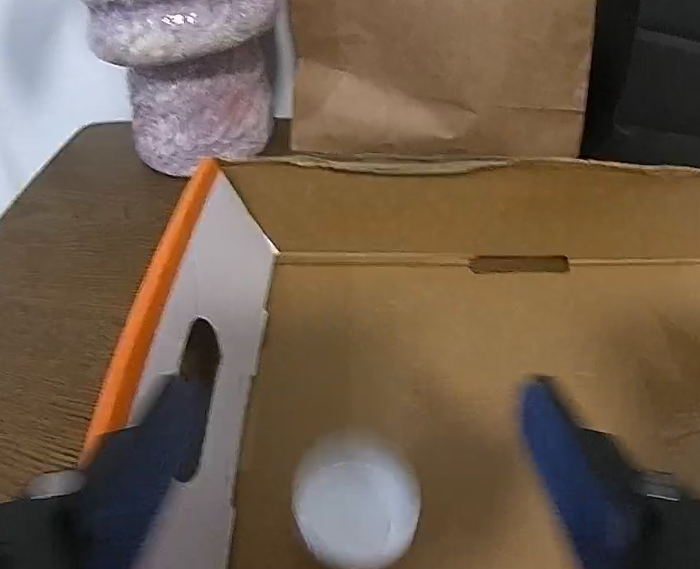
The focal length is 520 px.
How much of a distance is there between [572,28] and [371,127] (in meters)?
0.152

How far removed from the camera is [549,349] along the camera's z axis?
0.239 m

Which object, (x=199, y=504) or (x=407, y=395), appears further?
(x=407, y=395)

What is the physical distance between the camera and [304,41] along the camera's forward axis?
12.98 inches

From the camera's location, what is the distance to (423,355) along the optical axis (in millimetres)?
240

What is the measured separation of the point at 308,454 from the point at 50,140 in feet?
1.516

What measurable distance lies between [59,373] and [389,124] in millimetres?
257

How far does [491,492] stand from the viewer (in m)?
0.190

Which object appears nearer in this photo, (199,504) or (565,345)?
(199,504)

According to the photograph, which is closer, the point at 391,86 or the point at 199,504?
the point at 199,504

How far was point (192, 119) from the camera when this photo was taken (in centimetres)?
31.5

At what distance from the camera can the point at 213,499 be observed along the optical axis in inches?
6.89

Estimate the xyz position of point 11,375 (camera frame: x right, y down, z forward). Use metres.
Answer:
(-0.181, 0.052, 0.231)

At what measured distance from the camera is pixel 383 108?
0.334 m

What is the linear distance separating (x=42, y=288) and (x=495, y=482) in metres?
0.271

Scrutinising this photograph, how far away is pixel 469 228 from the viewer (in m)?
0.264

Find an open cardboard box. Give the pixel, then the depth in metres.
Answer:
[492,382], 0.227 metres

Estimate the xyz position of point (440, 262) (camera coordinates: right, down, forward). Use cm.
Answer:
(4.9, -1.2, 27.8)

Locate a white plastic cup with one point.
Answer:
(357, 506)
